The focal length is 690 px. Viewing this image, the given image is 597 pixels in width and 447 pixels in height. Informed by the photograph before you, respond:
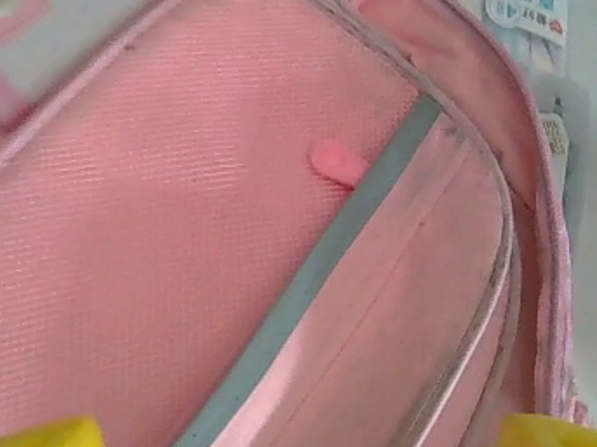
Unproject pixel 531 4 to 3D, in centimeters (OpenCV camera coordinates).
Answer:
(14.2, -13.3, 41.1)

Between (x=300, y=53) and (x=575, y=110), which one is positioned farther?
(x=575, y=110)

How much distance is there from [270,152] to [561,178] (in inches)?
8.21

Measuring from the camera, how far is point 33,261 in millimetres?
207

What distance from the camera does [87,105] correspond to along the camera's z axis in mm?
226

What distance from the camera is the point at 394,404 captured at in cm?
21.6

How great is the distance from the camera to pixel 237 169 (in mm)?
235

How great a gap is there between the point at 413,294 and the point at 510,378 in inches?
2.12

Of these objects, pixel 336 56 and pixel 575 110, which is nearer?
pixel 336 56

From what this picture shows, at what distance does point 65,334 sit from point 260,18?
5.29 inches

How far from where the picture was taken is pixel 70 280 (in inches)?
8.15

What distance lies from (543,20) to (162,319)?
31.7 cm

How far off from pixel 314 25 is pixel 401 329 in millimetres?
119

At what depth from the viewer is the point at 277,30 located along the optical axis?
0.837 feet

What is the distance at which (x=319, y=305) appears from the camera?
21.6cm

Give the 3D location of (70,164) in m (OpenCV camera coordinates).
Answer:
(-0.074, -0.019, 0.218)

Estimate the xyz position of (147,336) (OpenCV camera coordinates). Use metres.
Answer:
(-0.045, 0.034, 0.205)

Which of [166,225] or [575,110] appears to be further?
[575,110]

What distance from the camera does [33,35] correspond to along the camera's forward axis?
23.7 centimetres

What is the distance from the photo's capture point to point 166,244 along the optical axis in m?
0.218
